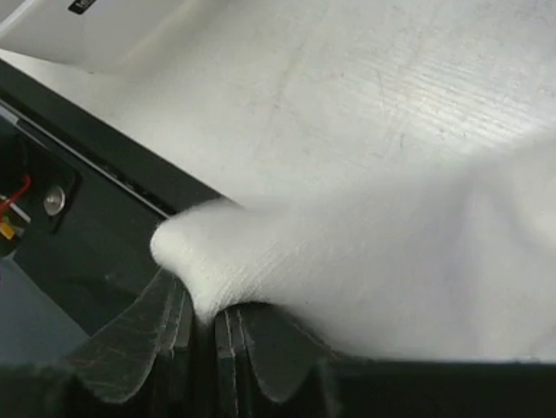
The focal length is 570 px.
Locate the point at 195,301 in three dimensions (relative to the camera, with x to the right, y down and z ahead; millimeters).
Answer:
(-16, 18, 108)

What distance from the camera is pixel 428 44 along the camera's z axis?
38.8 centimetres

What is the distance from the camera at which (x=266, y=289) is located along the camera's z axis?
11.3cm

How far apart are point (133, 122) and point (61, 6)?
0.436ft

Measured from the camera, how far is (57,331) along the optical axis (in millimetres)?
539

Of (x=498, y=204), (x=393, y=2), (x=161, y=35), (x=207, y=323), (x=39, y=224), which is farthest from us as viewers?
(x=39, y=224)

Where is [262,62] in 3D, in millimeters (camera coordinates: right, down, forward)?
(-13, -116, 452)

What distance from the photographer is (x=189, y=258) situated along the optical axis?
11.7cm

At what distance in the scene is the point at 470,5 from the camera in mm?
377

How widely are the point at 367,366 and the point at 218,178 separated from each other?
1.416 feet

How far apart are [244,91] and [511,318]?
25.2 centimetres

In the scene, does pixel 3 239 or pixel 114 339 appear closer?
pixel 114 339

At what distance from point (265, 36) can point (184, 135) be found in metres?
0.11

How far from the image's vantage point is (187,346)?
0.09m

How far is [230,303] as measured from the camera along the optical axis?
10.7 cm

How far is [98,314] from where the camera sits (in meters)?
0.51

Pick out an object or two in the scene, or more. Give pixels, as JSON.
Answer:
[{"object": "white sock", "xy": [441, 253]}]

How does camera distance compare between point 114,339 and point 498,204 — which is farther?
point 498,204
